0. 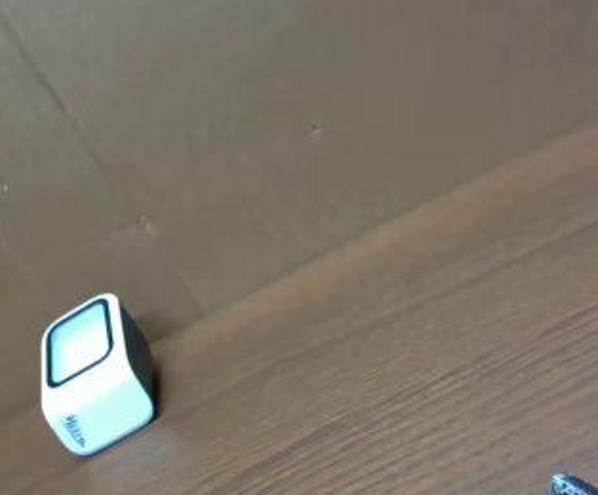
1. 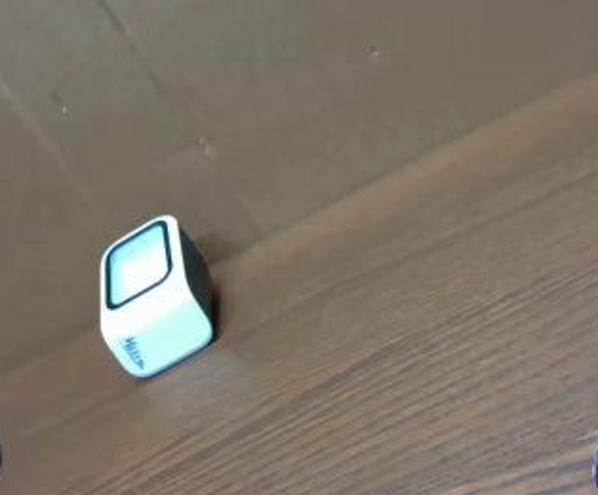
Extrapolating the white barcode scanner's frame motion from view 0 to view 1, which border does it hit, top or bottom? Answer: top
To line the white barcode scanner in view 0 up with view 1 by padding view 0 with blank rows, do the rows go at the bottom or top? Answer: bottom
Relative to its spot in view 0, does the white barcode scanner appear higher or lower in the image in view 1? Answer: higher
